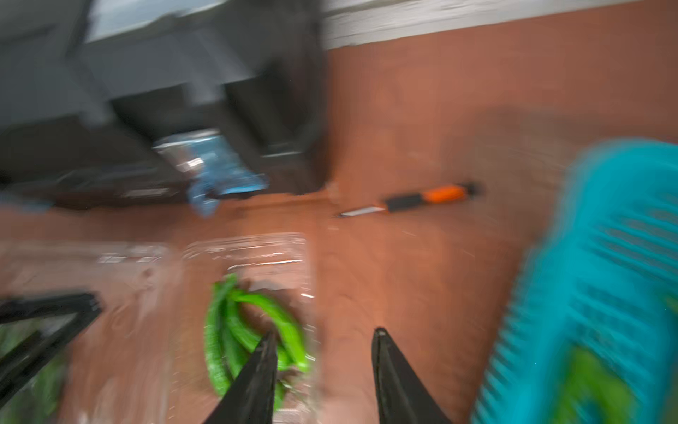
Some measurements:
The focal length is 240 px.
**Question:** Given the gripper's current pointing direction, how far ahead of the fingertips is the small orange-handled screwdriver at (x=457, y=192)?
**Answer:** about 15.1 centimetres

**Question:** Must the jaws be moved left so they line up with the small orange-handled screwdriver?
**Answer:** no

